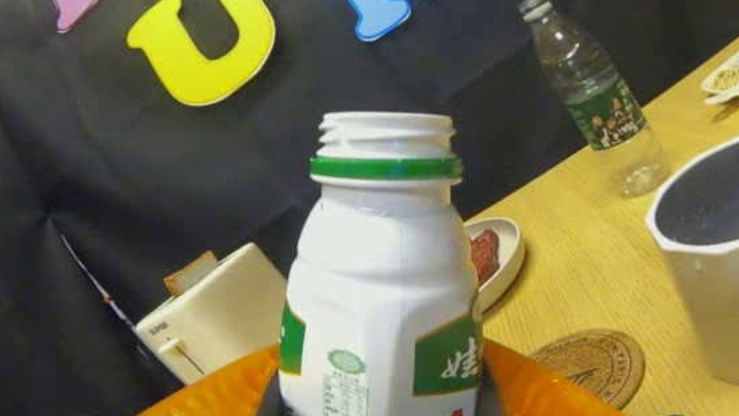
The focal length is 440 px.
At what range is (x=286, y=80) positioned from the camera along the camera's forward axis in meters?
0.784

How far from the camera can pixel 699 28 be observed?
0.614m

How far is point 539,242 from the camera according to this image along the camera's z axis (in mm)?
413

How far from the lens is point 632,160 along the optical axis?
337mm

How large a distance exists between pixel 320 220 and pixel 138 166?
34.63 inches

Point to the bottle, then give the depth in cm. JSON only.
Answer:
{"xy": [380, 339], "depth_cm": 9.5}

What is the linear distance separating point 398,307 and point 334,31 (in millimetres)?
769

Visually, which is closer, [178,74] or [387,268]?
[387,268]

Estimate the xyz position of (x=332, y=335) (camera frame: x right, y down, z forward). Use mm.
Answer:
(-9, 34, 99)

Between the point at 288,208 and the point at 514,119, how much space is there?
1.516 feet

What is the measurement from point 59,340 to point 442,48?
3.352 feet

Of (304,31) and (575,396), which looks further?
(304,31)

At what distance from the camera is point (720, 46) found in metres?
0.613

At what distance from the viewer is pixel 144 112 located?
0.821m

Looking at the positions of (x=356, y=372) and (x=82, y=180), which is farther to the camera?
(x=82, y=180)

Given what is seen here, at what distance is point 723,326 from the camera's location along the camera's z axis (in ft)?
0.360

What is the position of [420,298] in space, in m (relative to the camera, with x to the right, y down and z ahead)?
(0.011, 0.023, 0.097)

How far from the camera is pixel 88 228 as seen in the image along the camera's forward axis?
33.30 inches
